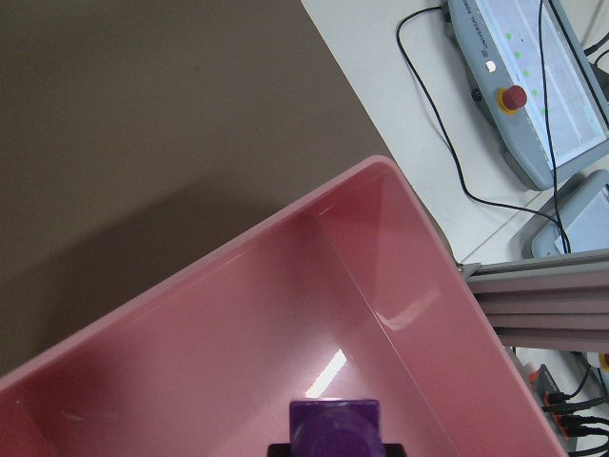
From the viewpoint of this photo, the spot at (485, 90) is 562 millimetres away.
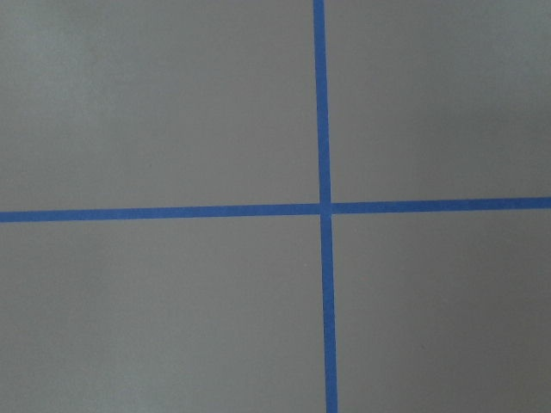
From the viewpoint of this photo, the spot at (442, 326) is 341 millimetres away.
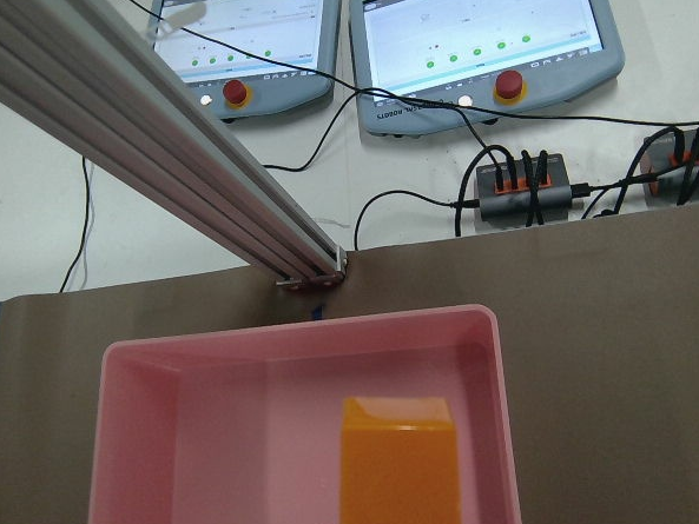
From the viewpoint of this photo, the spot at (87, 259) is 764 millimetres away.
